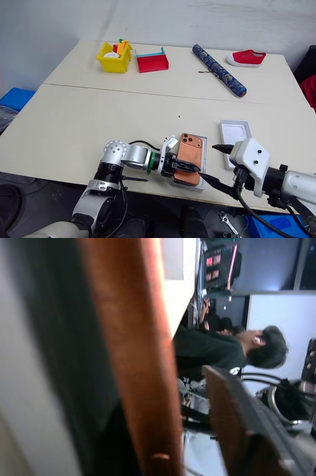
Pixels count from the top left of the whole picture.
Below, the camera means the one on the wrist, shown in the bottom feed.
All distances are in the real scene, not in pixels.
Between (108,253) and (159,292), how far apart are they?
1.4 cm

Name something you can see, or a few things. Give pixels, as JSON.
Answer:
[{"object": "seated person", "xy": [222, 349]}]

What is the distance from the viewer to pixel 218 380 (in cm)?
8.3

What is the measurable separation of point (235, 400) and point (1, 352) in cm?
8.2

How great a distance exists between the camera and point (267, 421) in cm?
6.2

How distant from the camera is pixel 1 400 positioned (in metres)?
0.067

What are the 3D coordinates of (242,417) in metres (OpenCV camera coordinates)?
(0.027, 0.019, 0.062)

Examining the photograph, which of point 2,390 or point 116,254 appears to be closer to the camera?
point 116,254

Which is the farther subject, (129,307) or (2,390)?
(2,390)

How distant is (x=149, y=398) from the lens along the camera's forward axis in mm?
55

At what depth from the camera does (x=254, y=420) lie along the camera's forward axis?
61 millimetres

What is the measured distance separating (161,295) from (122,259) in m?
0.012

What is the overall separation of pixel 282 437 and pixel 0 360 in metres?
0.094

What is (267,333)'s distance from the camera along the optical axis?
1.036m

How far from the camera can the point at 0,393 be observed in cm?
6.6

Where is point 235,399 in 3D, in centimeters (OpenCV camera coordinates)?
(2.7, 1.5, 6.8)

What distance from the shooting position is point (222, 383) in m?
0.078
